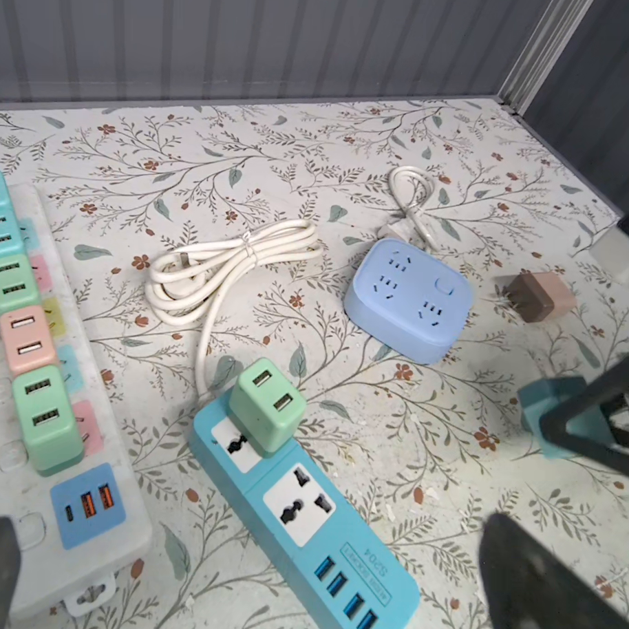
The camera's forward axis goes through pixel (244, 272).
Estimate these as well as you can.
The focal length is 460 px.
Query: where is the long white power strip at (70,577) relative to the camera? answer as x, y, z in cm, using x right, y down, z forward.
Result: (-9.2, 14.4, 23.9)
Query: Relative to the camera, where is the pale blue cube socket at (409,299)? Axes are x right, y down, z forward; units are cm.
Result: (13.9, 1.7, 39.9)
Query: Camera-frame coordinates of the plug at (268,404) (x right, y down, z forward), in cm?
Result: (1.1, 6.8, 26.6)
